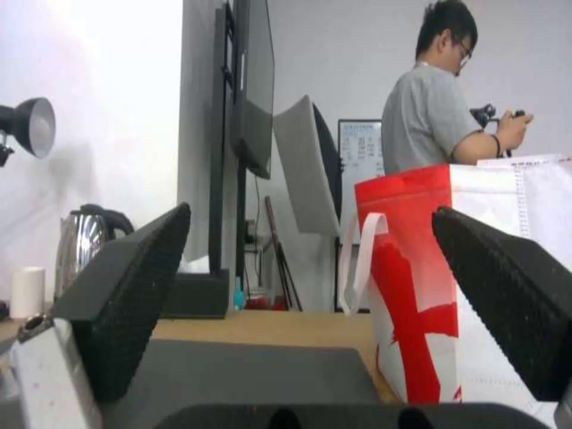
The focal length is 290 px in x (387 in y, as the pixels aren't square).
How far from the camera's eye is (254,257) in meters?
2.034

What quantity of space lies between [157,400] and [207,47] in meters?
0.996

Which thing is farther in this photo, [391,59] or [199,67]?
[391,59]

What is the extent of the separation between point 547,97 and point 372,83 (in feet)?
5.610

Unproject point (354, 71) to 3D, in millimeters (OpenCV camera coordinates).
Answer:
(697, -1170, 3091)

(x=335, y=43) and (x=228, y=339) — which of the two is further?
(x=335, y=43)

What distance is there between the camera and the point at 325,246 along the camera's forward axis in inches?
133.12

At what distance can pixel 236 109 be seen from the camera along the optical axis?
0.850 meters

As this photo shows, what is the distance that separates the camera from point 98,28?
0.902 m

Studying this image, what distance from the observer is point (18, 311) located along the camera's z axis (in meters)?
0.726

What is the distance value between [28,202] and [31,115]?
1.098 ft

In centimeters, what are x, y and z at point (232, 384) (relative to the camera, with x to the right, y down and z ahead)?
(-10.2, 22.6, 51.9)

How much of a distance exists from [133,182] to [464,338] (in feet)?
3.048

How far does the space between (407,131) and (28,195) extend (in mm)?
1329

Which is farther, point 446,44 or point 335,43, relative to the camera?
point 335,43

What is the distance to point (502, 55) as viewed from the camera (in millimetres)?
2890

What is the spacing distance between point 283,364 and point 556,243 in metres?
0.464

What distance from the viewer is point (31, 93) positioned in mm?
908

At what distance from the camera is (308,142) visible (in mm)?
1750

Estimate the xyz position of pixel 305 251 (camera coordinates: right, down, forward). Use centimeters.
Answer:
(19.2, 31.2, 344.5)

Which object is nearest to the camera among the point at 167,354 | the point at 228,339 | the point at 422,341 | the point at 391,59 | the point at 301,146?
the point at 422,341

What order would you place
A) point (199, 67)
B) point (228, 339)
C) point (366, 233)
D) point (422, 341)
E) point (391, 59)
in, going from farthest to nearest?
point (391, 59) → point (199, 67) → point (228, 339) → point (366, 233) → point (422, 341)

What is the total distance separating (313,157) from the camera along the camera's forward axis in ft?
5.772
